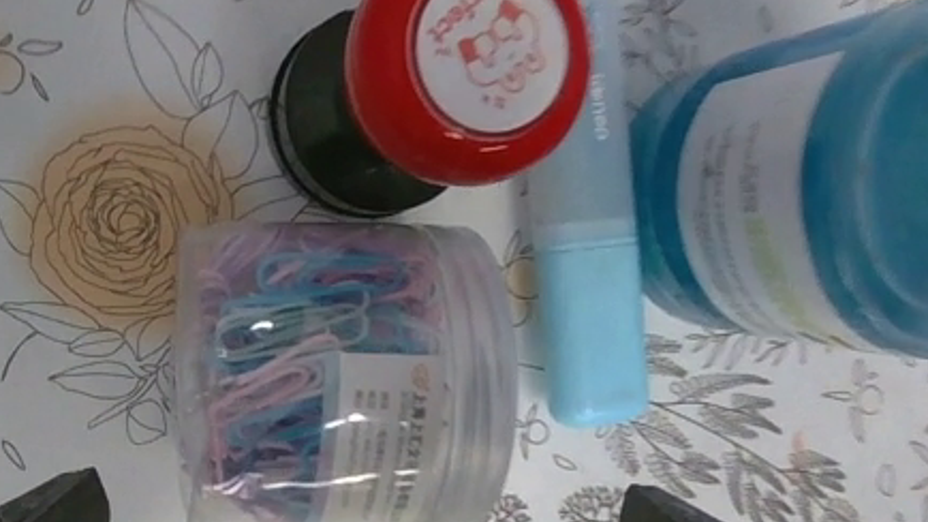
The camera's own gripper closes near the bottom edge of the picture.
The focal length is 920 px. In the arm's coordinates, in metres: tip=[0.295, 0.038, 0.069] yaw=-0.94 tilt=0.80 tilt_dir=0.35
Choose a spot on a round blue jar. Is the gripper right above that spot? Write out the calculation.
Round blue jar: pixel (875, 161)
Going straight down, the gripper lands at: (344, 498)
Offset right in the picture ≈ 0.086 m
Offset up in the picture ≈ 0.056 m
Picture right, in the arm's axes = (cos(yaw), sin(yaw)) = (cos(-0.94), sin(-0.94)) = (0.590, -0.808)
Picture up, in the arm's axes = (-sin(yaw), cos(yaw)) = (0.808, 0.590)
Move = offset right · picture right + offset up · picture up = 0.086 · (0.590, -0.808) + 0.056 · (0.808, 0.590) = (0.096, -0.036) m
Goal = tip + move = (0.295, 0.038) + (0.096, -0.036) = (0.391, 0.002) m
Length of the move = √(0.096² + (-0.036)²) = 0.103 m
Lined up (within 0.02 m)? 0.103 ≥ 0.02, so no
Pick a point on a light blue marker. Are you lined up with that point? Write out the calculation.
Light blue marker: pixel (599, 403)
Going straight down, the gripper lands at: (344, 498)
Offset right in the picture ≈ 0.067 m
Offset up in the picture ≈ 0.010 m
Picture right, in the arm's axes = (cos(yaw), sin(yaw)) = (cos(-0.94), sin(-0.94)) = (0.590, -0.808)
Picture up, in the arm's axes = (-sin(yaw), cos(yaw)) = (0.808, 0.590)
Move = offset right · picture right + offset up · picture up = 0.067 · (0.590, -0.808) + 0.010 · (0.808, 0.590) = (0.048, -0.048) m
Goal = tip + move = (0.295, 0.038) + (0.048, -0.048) = (0.343, -0.010) m
Length of the move = √(0.048² + (-0.048)²) = 0.068 m
Lined up (within 0.02 m)? 0.068 ≥ 0.02, so no
